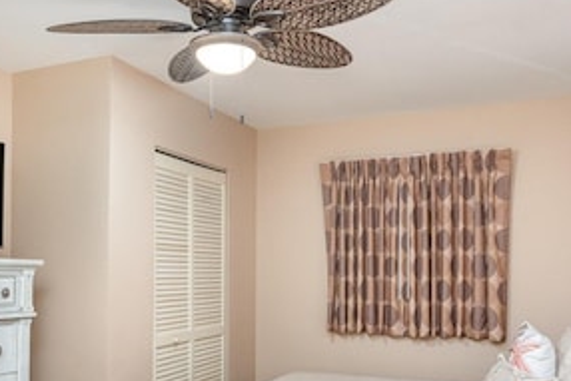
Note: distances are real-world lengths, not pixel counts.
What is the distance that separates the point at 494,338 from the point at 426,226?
32.9 inches

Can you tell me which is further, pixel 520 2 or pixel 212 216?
pixel 212 216

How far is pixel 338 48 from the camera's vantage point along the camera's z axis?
2238 mm

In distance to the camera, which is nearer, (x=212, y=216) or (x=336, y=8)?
(x=336, y=8)

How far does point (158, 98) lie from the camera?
136 inches

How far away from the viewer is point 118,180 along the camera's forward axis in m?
3.06

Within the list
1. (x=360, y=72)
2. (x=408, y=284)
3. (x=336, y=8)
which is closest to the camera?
(x=336, y=8)

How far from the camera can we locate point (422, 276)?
399cm

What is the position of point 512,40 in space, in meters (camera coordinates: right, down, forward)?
(1.05, -0.68, 3.00)

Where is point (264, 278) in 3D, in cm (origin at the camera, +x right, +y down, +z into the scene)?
(-17, 69, 451)

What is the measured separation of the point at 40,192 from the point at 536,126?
303cm

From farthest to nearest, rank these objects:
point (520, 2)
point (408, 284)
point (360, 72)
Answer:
point (408, 284) > point (360, 72) > point (520, 2)

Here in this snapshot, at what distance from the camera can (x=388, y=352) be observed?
407 cm

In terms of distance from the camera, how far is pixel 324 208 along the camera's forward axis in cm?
435

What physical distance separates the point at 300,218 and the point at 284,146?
566 millimetres

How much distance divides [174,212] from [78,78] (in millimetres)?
935

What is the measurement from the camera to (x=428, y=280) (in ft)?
13.1

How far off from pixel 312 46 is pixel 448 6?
738mm

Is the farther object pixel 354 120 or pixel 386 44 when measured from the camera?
pixel 354 120

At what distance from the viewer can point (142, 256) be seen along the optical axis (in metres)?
3.22

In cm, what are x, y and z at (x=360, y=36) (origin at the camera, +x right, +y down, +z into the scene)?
(34, -69, 291)

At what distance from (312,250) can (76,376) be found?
2027 mm

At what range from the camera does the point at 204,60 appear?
6.97 feet
